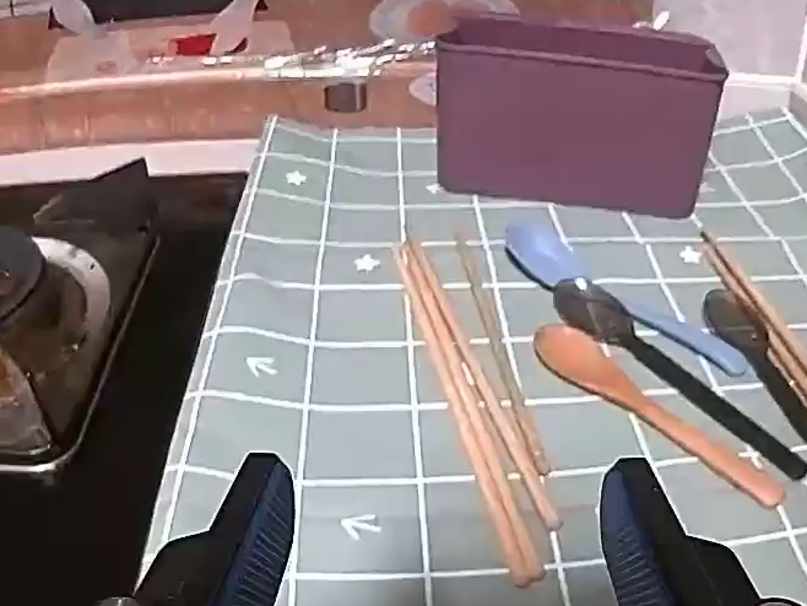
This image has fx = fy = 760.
Along the image's vertical axis, the blue spoon near (532, 244) is displaced from the purple utensil holder near (594, 117) in this direction: down.
the on-screen vertical direction for getting the orange spoon near (566, 350) to the purple utensil holder near (594, 117) is up
With the camera unmoved, the horizontal direction the orange spoon near (566, 350) must move in to be centred is left.
